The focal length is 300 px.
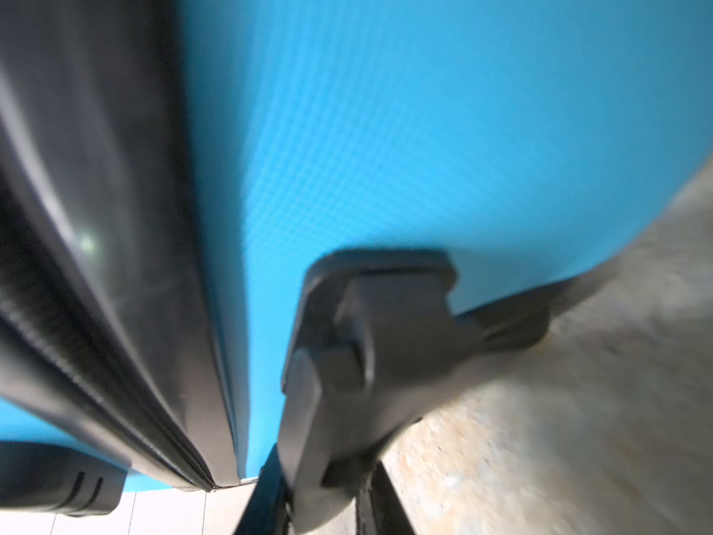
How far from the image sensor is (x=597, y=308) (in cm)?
8.1

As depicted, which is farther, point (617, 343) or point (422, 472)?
point (422, 472)

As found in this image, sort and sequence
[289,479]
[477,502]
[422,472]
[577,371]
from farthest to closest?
[422,472]
[477,502]
[577,371]
[289,479]

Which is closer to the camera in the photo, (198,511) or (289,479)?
(289,479)

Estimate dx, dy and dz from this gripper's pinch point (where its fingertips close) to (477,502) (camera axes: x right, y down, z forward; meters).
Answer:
(0.057, 0.023, 0.020)

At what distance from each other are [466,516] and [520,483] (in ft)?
0.111

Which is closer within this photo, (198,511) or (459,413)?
(459,413)

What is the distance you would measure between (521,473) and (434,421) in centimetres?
4.6

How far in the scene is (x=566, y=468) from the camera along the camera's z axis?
0.084m

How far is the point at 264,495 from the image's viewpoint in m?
0.066

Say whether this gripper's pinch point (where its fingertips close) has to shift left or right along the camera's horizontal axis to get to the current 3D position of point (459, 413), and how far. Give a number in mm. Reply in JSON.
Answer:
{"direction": "right", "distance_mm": 54}

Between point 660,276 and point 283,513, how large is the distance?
0.097 meters

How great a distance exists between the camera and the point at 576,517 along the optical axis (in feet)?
0.264

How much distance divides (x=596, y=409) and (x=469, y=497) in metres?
0.062

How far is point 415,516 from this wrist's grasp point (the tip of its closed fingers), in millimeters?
92

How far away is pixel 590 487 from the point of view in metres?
0.078

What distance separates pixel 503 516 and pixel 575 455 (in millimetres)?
36

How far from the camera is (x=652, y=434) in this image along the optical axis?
0.069 meters

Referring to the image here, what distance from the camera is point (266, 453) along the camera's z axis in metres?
0.100

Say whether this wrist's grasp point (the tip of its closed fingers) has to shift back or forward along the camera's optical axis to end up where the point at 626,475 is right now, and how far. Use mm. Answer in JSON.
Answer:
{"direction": "back", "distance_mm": 18}

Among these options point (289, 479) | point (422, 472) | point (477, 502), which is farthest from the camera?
point (422, 472)

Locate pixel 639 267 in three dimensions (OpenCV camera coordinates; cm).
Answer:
(6.0, 0.0, 7.4)

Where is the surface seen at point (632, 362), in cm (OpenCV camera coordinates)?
(6.0, 2.0, 7.3)

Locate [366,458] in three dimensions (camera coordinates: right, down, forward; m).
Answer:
(0.002, 0.037, 0.061)

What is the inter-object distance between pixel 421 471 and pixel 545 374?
8.6cm

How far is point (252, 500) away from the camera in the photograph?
6.5 centimetres

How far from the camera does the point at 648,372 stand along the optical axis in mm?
71
